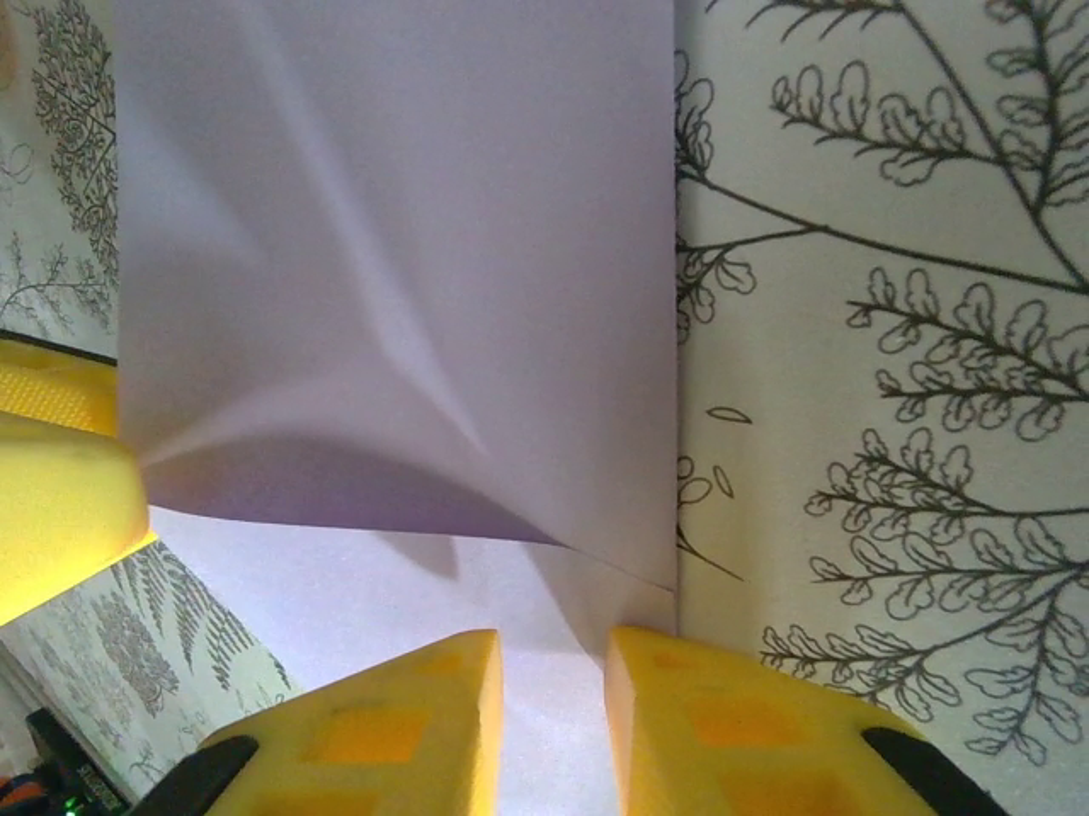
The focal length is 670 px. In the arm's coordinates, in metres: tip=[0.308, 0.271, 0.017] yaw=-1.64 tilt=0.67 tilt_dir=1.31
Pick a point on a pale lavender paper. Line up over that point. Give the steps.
Pale lavender paper: pixel (399, 208)
Where the gripper would land: (565, 653)
Offset right in the picture ≈ -0.023 m
Offset up in the picture ≈ 0.062 m
Picture right, in the arm's axes = (cos(yaw), sin(yaw)) = (cos(-1.64), sin(-1.64)) = (-0.069, -0.998)
Picture up, in the arm's axes = (-sin(yaw), cos(yaw)) = (0.998, -0.069)
Move = offset right · picture right + offset up · picture up = -0.023 · (-0.069, -0.998) + 0.062 · (0.998, -0.069) = (0.063, 0.019) m
New position = tip + move = (0.308, 0.271) + (0.063, 0.019) = (0.371, 0.290) m
Distance to move = √(0.063² + 0.019²) = 0.066 m
Lined up before the move (within 0.02 m)? 0.066 ≥ 0.02, so no
